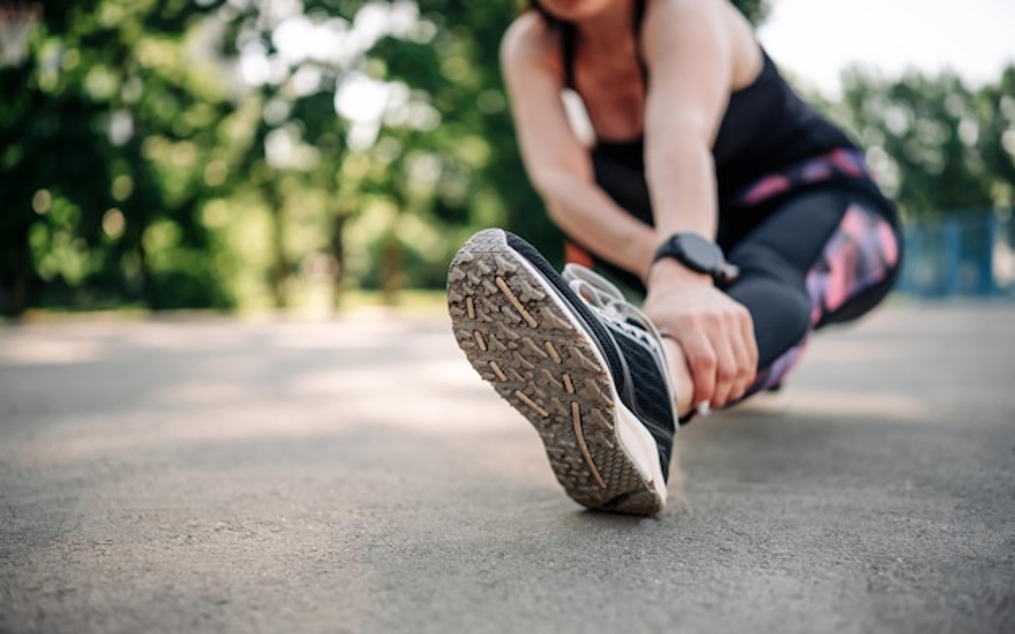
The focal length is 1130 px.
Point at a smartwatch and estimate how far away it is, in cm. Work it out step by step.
Pixel: (698, 257)
Edge pixels: (663, 242), (738, 274)
Apparent size = √((738 − 663)² + (274 − 242)²) = 82 px
True size ≈ 7.0 cm
Distance = focal length × true size / apparent size = 1130 × 7.0 / 82 = 96.5 cm
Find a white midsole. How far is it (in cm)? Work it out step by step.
Pixel: (625, 415)
Edge pixels: (505, 237), (663, 500)
Apparent size = √((663 − 505)² + (500 − 237)²) = 307 px
True size ≈ 23.0 cm
Distance = focal length × true size / apparent size = 1130 × 23.0 / 307 = 84.7 cm
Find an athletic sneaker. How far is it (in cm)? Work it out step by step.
Pixel: (571, 368)
Edge pixels: (474, 235), (665, 501)
Apparent size = √((665 − 474)² + (501 − 235)²) = 327 px
True size ≈ 23.9 cm
Distance = focal length × true size / apparent size = 1130 × 23.9 / 327 = 82.6 cm
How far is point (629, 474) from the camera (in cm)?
84.7
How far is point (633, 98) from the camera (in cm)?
129.9
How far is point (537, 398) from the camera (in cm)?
82.8
